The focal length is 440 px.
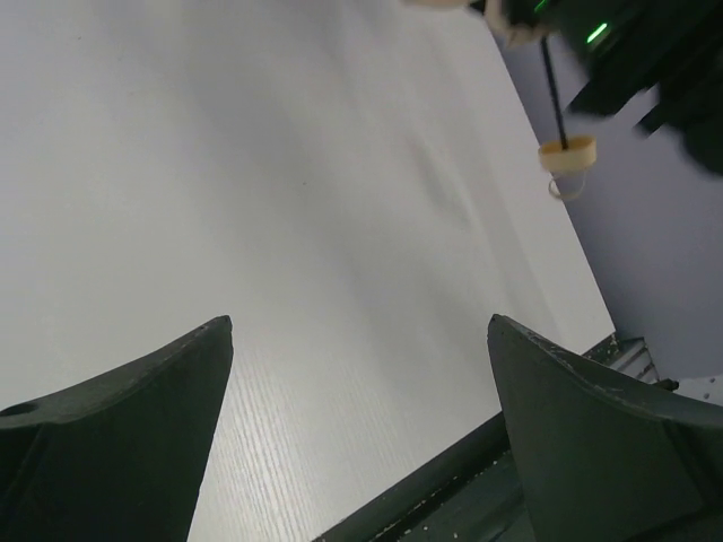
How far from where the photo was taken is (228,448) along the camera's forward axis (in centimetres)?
31.3

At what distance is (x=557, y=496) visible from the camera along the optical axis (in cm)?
9.8

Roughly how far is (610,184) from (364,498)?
0.68 m

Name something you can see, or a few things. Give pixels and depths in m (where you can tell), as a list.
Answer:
- tan handle [566,153]: 0.440 m
- black shaft [550,85]

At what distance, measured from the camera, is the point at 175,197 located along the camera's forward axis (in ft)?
1.14

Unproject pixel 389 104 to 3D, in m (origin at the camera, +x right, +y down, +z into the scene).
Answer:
(0.030, -0.213, 0.550)

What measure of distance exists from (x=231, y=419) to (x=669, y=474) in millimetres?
305

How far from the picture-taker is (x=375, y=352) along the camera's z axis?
41.8cm

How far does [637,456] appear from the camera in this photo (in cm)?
6.9

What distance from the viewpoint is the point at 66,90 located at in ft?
1.05

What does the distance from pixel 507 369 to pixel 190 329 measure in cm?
25.8

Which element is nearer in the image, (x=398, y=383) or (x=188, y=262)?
(x=188, y=262)

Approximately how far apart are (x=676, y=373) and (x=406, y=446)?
596mm

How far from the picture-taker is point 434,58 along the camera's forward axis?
0.65 metres

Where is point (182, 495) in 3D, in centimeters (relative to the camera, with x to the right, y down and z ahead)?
(-4.5, 5.4, 10.7)

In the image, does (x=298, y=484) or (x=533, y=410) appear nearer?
(x=533, y=410)

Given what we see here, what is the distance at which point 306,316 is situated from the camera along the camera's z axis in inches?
15.17

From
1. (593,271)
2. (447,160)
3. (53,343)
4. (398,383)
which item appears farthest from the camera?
(593,271)
